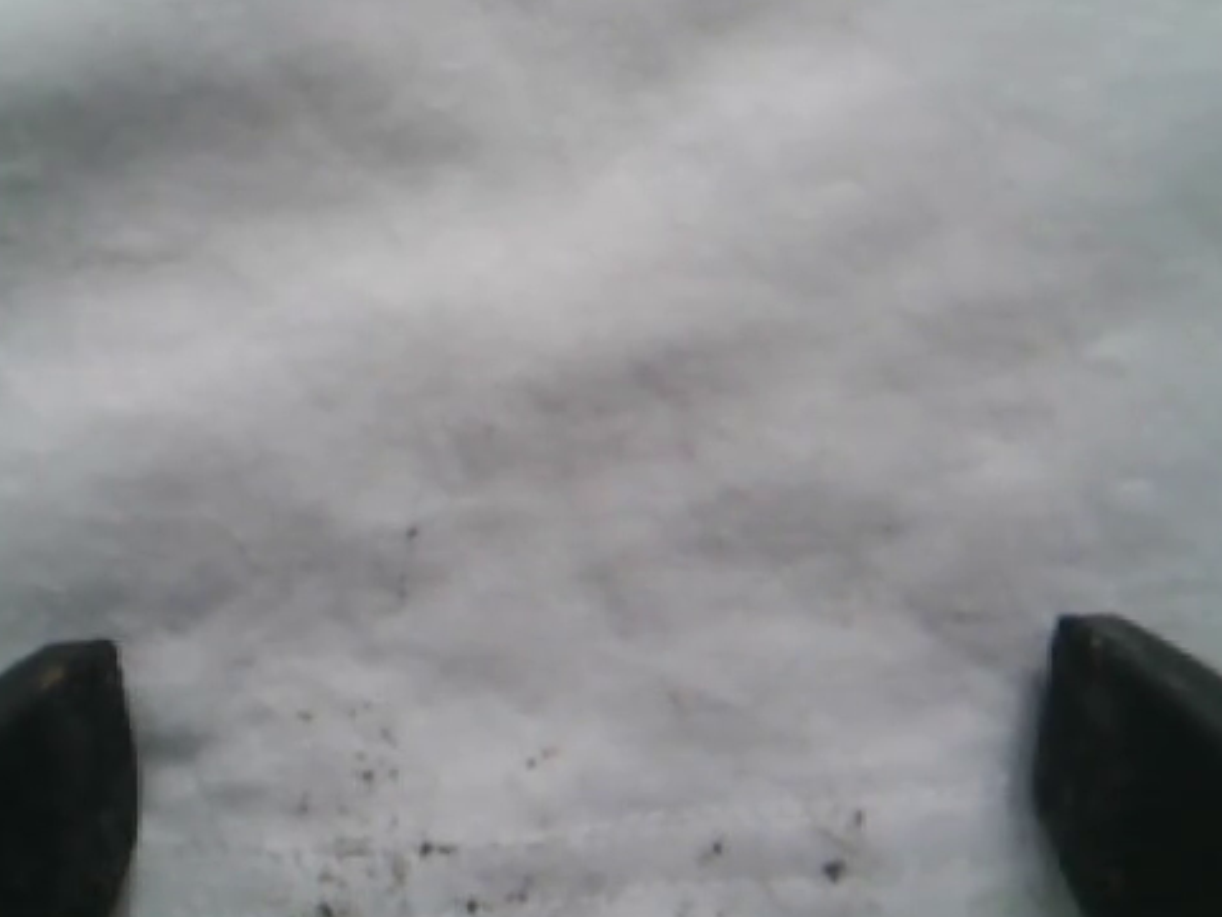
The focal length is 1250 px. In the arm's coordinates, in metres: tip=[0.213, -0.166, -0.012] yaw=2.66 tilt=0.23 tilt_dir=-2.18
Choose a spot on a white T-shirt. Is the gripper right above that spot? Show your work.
White T-shirt: pixel (575, 295)
Spot straight below the gripper: (583, 705)
Offset right in the picture ≈ -0.001 m
Offset up in the picture ≈ 0.041 m
Picture right, in the arm's axes = (cos(yaw), sin(yaw)) = (cos(2.66), sin(2.66)) = (-0.886, 0.463)
Picture up, in the arm's axes = (-sin(yaw), cos(yaw)) = (-0.463, -0.886)
Move = offset right × picture right + offset up × picture up = -0.001 × (-0.886, 0.463) + 0.041 × (-0.463, -0.886) = (-0.018, -0.037) m
Target = tip + move = (0.213, -0.166) + (-0.018, -0.037) = (0.195, -0.203) m
Distance to move = √((-0.018)² + (-0.037)²) = 0.041 m
Lined up (within 0.02 m)? 0.041 ≥ 0.02, so no
